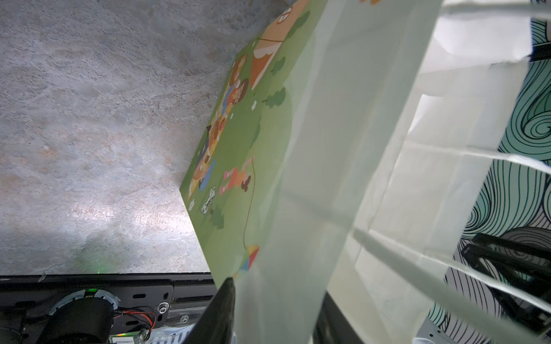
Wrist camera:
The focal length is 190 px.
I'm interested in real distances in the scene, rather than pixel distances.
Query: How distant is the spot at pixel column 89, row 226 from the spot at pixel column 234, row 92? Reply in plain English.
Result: Roughly 23.9 centimetres in a straight line.
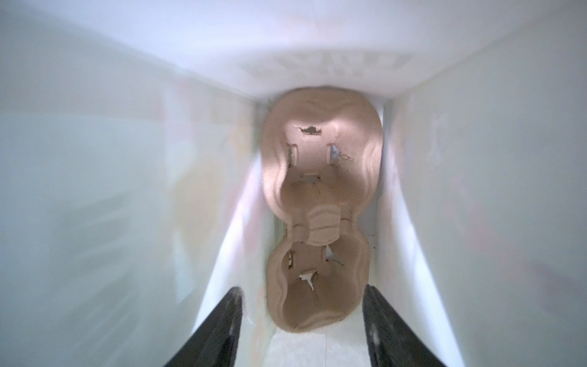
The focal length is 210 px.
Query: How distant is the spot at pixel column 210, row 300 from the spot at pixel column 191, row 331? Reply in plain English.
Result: Roughly 1.8 centimetres in a straight line.
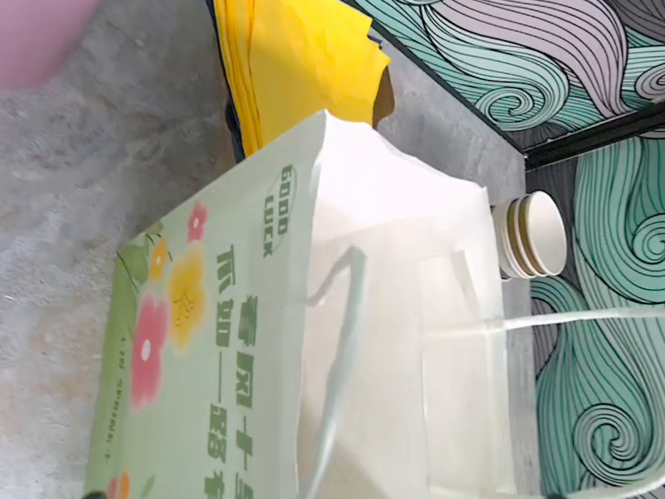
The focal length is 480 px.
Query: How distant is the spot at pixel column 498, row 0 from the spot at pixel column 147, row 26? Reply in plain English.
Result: Roughly 49.0 centimetres in a straight line.
